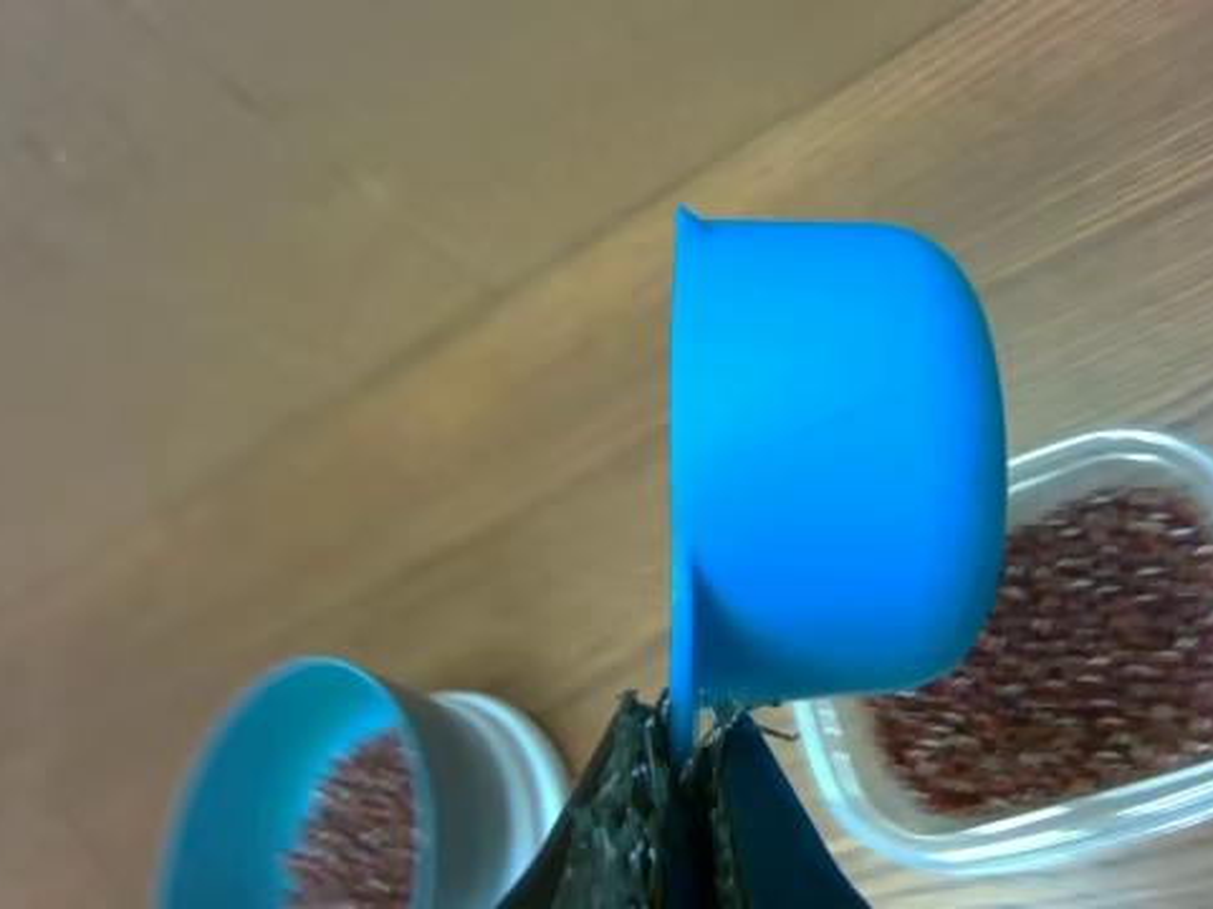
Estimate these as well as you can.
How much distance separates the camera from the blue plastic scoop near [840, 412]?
Approximately 107 millimetres.
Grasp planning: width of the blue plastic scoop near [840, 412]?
Approximately 46 millimetres.
